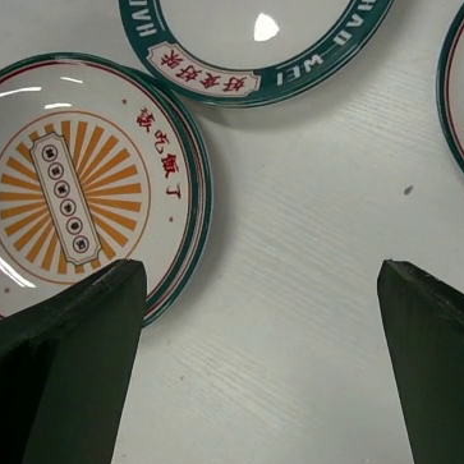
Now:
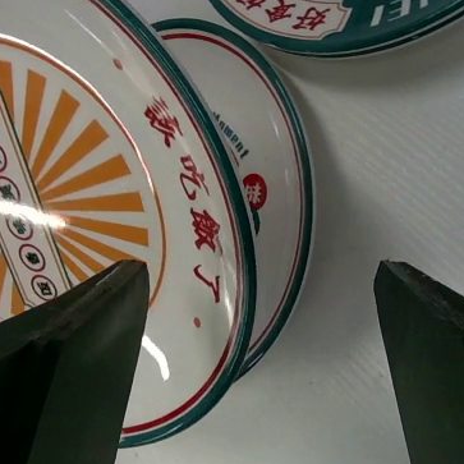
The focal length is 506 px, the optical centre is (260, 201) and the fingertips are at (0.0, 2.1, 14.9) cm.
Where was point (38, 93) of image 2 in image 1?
[83, 131]
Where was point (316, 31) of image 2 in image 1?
[240, 91]
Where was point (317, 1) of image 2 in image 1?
[235, 73]
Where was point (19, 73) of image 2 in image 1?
[74, 124]
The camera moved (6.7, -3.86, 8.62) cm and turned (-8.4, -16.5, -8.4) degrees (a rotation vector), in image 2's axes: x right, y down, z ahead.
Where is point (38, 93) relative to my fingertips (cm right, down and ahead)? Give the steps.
Match in image 1: (83, 131)
Lens distortion: small
Corrected for the turn = (83, 131) rotated by (8.4, 16.5, 8.4) degrees = (249, 45)
Shift in x = 249 - 38 = 211 px
Pixels from centre = 249 - 260 = -11 px
Depth = (focal length * move right - pixels from centre * move ahead) / shift = (506 * 6.7 - (-11) * 8.62) / 211 = (3390.2 - (-94.82)) / 211 = 3485.02 / 211 = 16.5 cm
Right of the camera = (x - centre x) * depth / focal length = (38 - 260) * 16.5 / 506 = -7.2 cm
Down from the camera = (y - centre y) * depth / focal length = (93 - 201) * 16.5 / 506 = -3.5 cm
From the fingertips = (right, down, depth) - fingertips = (-7.2, -3.5, 16.5) - (0.0, 2.1, 14.9) = (-7.2, -5.6, 1.6) cm
Between the fingers? no
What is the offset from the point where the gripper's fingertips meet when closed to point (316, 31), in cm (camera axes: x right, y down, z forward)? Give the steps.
Match in image 1: (240, 91)
Lens distortion: small
Corrected for the turn = (240, 91) rotated by (8.4, 16.5, 8.4) degrees = (414, 14)
Shift in x = 414 - 316 = 98 px
Pixels from centre = 414 - 260 = 154 px
Depth = (focal length * move right - pixels from centre * move ahead) / shift = (506 * 6.7 - 154 * 8.62) / 98 = (3390.2 - 1327.48) / 98 = 2062.72 / 98 = 21.0 cm
Right of the camera = (x - centre x) * depth / focal length = (316 - 260) * 21.0 / 506 = 2.3 cm
Down from the camera = (y - centre y) * depth / focal length = (31 - 201) * 21.0 / 506 = -7.1 cm
From the fingertips = (right, down, depth) - fingertips = (2.3, -7.1, 21.0) - (0.0, 2.1, 14.9) = (2.3, -9.2, 6.1) cm
Between the fingers? no
